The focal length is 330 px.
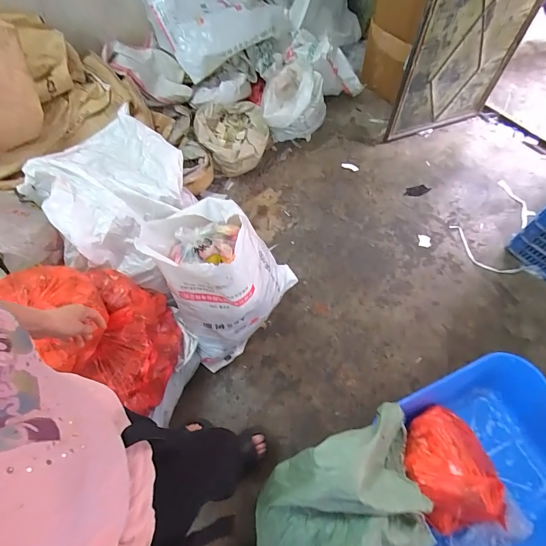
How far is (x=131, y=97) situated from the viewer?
141.1cm

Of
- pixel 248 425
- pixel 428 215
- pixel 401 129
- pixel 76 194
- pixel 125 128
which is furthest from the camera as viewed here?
pixel 401 129

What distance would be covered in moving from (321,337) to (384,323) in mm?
249

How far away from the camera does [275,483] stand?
2.777 feet

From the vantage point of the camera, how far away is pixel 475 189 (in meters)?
1.55

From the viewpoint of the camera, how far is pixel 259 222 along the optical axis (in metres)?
1.50

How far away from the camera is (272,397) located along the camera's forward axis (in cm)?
117.2

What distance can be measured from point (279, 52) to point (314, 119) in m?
0.35

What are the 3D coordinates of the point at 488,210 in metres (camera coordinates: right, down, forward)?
(0.988, -0.287, 1.503)

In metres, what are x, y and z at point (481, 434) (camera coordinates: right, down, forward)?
(0.684, 0.529, 1.077)

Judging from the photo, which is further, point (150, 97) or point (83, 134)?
point (150, 97)

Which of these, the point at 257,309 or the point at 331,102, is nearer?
the point at 257,309

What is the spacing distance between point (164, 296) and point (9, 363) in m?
0.93

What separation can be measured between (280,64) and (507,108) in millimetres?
1240

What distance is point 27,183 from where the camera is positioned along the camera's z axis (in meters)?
1.08

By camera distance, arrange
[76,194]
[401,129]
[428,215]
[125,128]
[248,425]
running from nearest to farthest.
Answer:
[76,194], [248,425], [125,128], [428,215], [401,129]

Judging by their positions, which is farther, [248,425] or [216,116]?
[216,116]

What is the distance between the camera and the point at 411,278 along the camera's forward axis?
133.9 cm

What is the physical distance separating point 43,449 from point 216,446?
22.15 inches

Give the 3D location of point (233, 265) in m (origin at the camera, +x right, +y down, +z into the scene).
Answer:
(-0.097, -0.017, 0.804)

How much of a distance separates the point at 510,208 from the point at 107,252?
170.3 centimetres

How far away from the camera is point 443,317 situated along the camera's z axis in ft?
4.18

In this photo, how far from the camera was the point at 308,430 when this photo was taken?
3.674 feet
